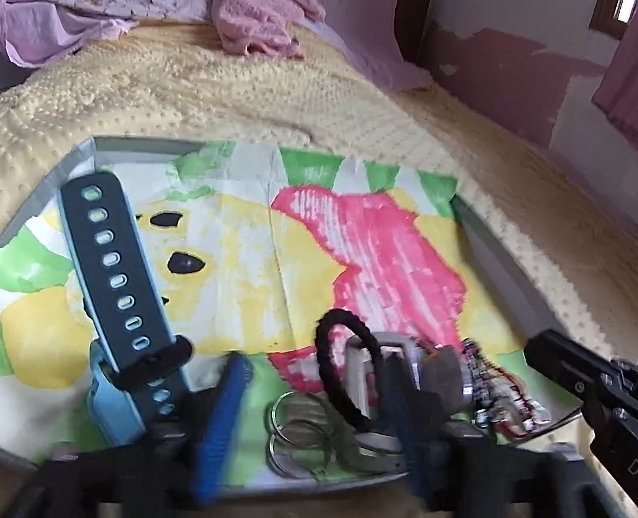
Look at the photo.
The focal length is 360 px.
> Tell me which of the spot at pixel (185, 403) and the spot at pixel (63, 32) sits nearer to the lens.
the spot at pixel (185, 403)
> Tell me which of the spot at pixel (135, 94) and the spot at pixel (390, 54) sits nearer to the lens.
the spot at pixel (135, 94)
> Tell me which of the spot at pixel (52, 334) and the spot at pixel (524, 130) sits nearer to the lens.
the spot at pixel (52, 334)
